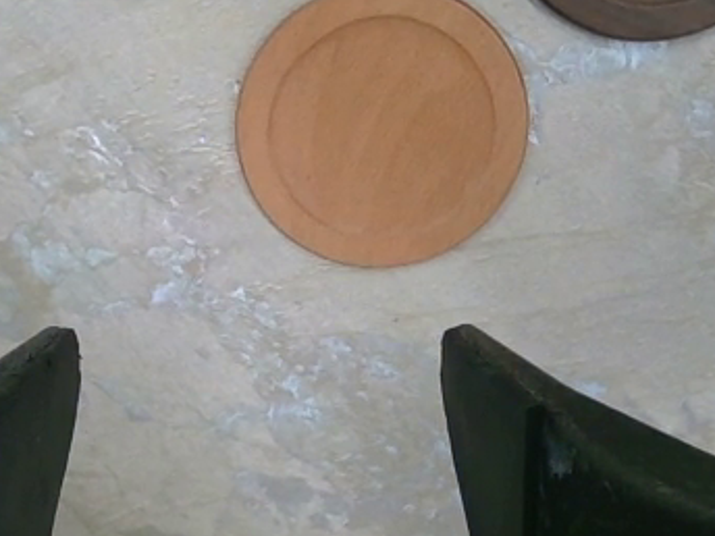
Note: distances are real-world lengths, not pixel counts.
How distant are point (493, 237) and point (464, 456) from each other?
0.149 metres

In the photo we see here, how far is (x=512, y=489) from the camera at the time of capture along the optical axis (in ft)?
0.366

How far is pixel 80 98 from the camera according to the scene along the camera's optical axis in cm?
25.5

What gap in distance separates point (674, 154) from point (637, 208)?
2.0 centimetres

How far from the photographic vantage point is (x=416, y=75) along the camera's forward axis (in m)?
0.251

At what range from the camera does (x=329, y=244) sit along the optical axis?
0.887 feet

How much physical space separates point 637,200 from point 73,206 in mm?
185

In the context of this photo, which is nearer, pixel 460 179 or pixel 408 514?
pixel 460 179

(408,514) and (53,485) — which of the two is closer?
(53,485)

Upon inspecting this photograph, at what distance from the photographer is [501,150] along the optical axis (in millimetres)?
258

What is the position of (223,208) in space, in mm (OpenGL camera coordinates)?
(-45, 20, -270)

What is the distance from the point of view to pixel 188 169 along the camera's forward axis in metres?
0.264

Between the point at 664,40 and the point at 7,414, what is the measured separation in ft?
0.730

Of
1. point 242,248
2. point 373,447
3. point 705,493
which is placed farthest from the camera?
point 373,447

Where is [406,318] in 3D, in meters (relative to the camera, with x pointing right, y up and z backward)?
(0.016, -0.017, -0.286)

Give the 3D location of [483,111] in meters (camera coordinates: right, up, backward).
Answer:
(0.038, 0.048, -0.255)

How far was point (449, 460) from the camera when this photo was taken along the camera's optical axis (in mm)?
308

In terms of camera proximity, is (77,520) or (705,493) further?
(77,520)

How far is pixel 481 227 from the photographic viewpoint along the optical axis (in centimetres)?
26.9

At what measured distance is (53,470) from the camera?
0.416 feet

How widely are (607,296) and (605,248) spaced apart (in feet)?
0.057

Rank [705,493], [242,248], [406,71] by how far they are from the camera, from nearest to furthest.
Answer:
[705,493]
[406,71]
[242,248]

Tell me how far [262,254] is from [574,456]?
196mm
